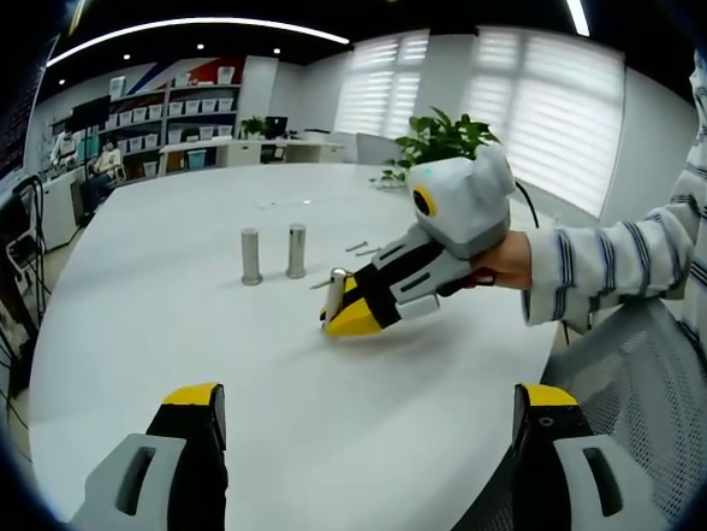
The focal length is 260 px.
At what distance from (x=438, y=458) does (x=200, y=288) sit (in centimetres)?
29.6

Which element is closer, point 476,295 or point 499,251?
point 499,251

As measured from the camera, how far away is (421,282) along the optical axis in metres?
0.20

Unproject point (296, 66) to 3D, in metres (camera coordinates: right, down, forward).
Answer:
(-1.324, -4.444, 4.324)

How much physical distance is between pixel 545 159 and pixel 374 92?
259.1 cm

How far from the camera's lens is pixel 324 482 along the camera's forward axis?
4.65 inches

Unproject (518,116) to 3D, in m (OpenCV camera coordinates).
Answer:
(1.590, -1.494, 1.793)

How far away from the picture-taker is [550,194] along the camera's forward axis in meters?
1.76

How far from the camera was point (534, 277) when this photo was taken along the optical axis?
0.18 meters

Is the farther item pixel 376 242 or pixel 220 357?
pixel 376 242

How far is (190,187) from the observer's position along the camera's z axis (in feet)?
2.10

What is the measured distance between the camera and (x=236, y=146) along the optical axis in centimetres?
237.8

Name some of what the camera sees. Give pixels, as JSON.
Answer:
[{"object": "striped sleeve", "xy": [636, 271]}]

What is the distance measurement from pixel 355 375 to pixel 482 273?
0.461ft

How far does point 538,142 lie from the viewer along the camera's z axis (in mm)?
1728

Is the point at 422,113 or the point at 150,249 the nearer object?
the point at 150,249

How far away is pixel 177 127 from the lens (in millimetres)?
3338

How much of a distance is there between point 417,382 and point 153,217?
1.896 ft
